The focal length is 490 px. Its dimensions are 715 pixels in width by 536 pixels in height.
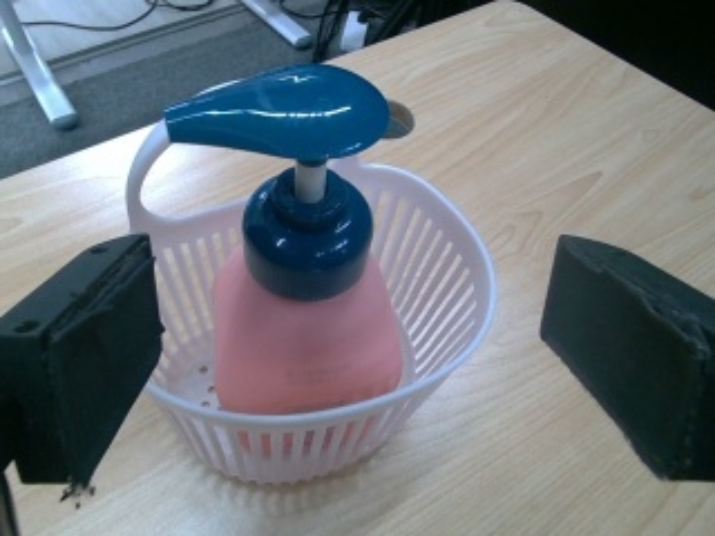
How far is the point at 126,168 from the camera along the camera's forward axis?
315mm

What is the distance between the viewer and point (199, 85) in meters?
1.36

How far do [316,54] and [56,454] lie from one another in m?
1.56

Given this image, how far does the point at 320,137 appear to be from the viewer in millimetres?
98

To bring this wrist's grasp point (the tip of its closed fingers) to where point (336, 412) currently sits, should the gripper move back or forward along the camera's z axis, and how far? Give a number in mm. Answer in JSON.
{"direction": "forward", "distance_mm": 29}

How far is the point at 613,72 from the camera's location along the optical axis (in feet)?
1.46

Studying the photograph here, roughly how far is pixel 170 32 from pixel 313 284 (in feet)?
5.42

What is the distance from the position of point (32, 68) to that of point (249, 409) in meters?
1.52

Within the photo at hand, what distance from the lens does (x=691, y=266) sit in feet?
1.05

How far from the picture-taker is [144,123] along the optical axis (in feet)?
4.09

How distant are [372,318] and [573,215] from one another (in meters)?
0.23

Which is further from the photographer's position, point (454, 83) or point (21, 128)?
point (21, 128)

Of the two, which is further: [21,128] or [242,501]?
[21,128]

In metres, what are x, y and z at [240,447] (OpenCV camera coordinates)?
(-0.041, 0.062, 0.165)

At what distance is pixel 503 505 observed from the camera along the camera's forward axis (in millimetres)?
223

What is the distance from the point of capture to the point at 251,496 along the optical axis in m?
0.21

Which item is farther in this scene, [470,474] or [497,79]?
[497,79]

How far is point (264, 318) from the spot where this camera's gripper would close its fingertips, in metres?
0.04

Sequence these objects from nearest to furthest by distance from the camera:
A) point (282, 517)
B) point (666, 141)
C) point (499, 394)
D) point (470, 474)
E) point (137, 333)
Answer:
point (137, 333), point (282, 517), point (470, 474), point (499, 394), point (666, 141)

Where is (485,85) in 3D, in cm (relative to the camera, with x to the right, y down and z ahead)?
(10.7, -15.3, 41.4)

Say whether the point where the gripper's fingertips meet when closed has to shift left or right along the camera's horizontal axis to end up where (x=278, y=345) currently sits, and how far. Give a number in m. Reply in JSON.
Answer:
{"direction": "left", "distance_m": 0.026}

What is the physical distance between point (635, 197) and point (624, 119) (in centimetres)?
9.1

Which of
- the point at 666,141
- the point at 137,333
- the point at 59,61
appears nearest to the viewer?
the point at 137,333

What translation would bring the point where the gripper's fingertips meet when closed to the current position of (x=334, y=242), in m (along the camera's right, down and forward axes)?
(-0.008, -0.009, 0.018)

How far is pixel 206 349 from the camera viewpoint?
0.24 metres

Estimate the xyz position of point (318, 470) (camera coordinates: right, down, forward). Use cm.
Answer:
(-1.6, 8.3, 19.9)
